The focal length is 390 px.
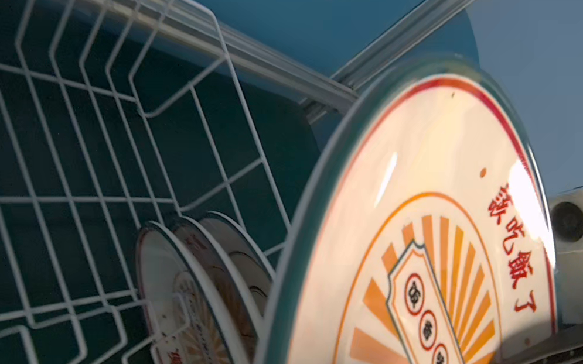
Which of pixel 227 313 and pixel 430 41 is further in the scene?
pixel 430 41

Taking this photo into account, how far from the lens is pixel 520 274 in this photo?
0.548 ft

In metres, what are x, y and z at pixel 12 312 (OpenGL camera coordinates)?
(-0.190, -0.086, -0.287)

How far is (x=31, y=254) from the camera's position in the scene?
1.032ft

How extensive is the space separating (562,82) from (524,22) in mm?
108

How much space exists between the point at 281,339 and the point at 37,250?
0.317 meters

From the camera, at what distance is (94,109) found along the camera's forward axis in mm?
425

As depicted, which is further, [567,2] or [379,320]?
[567,2]

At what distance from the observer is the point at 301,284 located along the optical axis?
0.065 m

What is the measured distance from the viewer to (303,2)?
0.595 meters

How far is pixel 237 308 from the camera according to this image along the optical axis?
0.757ft

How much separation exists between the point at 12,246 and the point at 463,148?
0.316 metres

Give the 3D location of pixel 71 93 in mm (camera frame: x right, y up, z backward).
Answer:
(-198, 69, -413)

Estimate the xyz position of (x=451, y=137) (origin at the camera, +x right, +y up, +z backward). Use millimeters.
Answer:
(53, 13, -127)

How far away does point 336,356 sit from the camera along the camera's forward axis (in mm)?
80

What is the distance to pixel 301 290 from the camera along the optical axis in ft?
0.214

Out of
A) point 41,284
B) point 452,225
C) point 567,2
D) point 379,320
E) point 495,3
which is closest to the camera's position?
point 379,320

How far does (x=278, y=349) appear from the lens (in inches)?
2.46

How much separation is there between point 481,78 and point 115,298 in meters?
0.325

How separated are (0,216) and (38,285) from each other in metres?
0.050

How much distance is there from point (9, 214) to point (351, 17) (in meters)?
0.524

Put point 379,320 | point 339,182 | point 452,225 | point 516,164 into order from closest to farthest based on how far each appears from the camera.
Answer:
1. point 339,182
2. point 379,320
3. point 452,225
4. point 516,164

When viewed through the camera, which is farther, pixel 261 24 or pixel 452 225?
pixel 261 24
